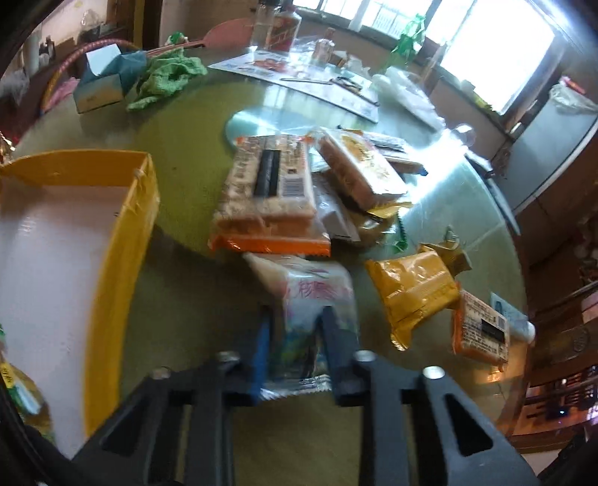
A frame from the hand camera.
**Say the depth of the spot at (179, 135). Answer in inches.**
I'd say 7.7 in.

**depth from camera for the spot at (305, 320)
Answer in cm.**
Close to 10.6 cm.

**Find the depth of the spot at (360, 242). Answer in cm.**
The camera is 16.7 cm from the spot at (360, 242).

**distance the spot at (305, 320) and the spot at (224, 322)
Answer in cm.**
Close to 7.2 cm.

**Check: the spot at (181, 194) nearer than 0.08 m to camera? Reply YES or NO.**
NO

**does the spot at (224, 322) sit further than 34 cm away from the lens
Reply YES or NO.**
NO

